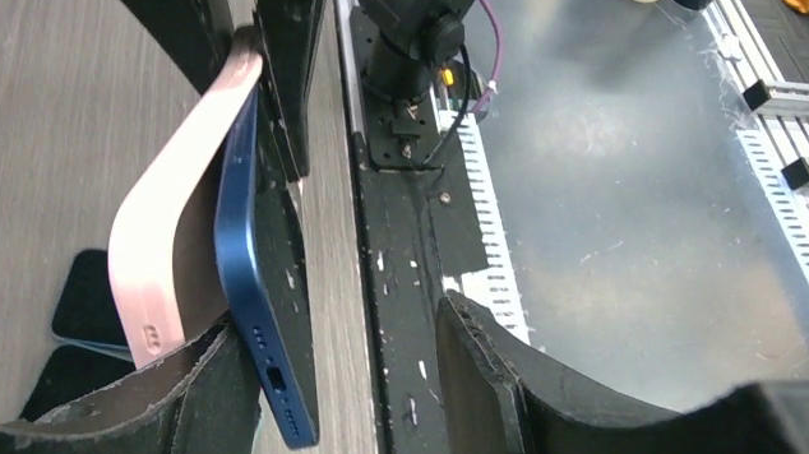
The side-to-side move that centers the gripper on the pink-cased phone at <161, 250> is 37 millimeters to the left.
